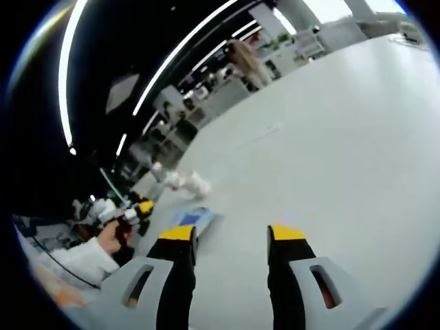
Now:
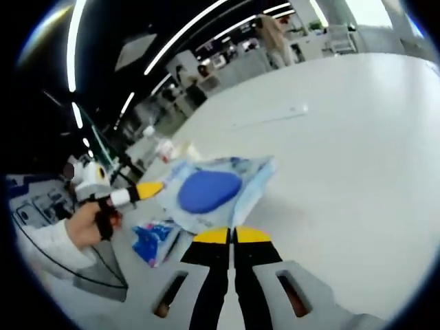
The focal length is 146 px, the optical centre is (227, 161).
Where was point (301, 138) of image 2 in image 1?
[278, 147]
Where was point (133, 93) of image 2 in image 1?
[125, 134]
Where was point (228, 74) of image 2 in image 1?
[213, 103]
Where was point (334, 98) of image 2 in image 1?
[302, 107]
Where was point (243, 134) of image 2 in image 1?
[235, 155]
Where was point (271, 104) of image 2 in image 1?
[253, 125]
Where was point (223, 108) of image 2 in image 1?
[214, 137]
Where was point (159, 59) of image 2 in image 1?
[145, 97]
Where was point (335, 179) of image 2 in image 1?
[306, 169]
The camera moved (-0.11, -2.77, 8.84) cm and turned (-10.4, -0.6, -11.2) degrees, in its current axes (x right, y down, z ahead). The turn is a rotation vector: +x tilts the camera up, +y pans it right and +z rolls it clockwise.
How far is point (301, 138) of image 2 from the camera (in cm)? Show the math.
Same point in image 1: (278, 147)
Lens distortion: too large to triangulate
Estimated depth ≈ 26.8 cm
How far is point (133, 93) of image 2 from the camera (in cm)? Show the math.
Same point in image 1: (125, 134)
Lens distortion: too large to triangulate
Estimated depth ≈ 368.9 cm
